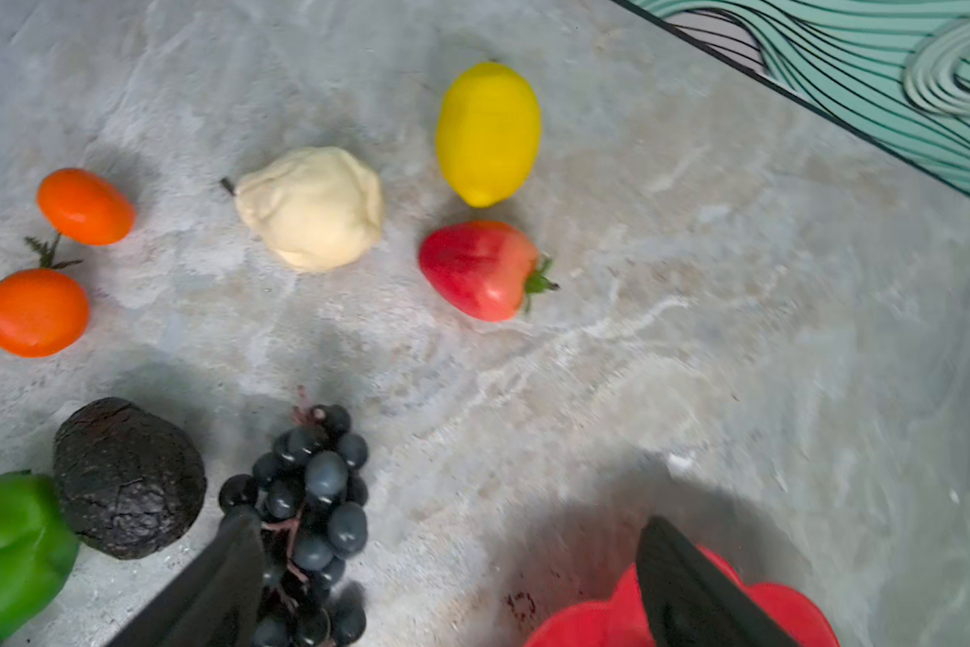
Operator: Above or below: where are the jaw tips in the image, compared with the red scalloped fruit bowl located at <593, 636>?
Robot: above
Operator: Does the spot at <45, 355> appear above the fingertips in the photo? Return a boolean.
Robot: true
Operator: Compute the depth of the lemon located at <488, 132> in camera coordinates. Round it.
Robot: 11 inches
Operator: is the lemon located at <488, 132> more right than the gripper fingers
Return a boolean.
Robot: true
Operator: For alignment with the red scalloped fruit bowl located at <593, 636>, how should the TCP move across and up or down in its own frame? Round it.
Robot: 3 inches to the right / 7 inches down
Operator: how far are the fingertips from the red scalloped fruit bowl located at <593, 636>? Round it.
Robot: 9 inches
